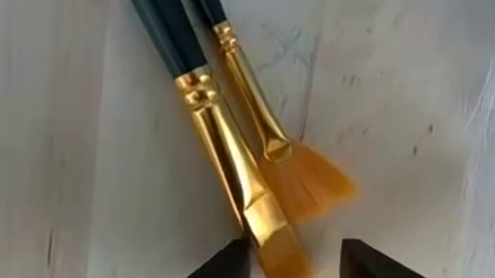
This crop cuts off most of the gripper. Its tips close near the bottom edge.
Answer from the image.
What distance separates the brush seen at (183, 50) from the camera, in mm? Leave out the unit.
90

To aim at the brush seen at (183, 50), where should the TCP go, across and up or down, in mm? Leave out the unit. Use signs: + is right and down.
[-26, -49]

